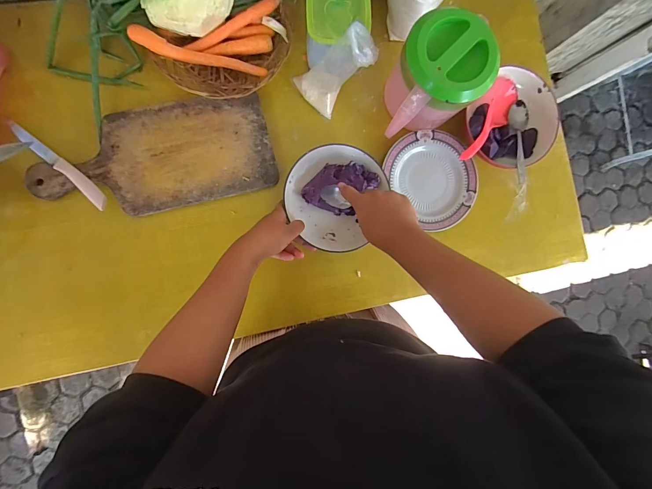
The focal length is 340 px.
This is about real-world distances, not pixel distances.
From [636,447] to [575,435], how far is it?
0.105 feet

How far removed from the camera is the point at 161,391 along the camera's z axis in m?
0.321

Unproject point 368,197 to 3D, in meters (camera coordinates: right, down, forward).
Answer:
(0.062, -0.069, 0.495)

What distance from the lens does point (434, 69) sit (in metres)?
0.481

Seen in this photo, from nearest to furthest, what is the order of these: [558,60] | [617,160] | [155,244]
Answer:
[155,244], [558,60], [617,160]

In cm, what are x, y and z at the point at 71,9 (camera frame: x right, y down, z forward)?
(-38.6, -35.8, 51.7)

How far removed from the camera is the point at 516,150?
611mm

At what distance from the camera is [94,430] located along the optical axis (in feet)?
0.934

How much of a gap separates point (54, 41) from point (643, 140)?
224.2cm

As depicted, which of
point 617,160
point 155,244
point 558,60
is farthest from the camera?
point 617,160

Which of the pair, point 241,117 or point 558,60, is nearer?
point 241,117

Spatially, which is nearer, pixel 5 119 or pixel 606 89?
pixel 5 119

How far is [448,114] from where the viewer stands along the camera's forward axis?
0.577m

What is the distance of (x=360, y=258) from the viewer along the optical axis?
607 millimetres

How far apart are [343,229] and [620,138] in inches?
68.04

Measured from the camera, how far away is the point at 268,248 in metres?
0.470

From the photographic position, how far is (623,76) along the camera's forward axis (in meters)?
1.430

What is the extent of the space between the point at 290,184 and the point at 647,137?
6.468ft

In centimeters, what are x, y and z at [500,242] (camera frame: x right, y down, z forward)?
(33.0, -0.4, 64.2)

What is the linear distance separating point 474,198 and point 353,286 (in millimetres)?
271

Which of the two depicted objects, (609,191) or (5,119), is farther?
(609,191)

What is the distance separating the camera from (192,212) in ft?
1.855

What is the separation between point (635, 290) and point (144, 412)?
2114mm
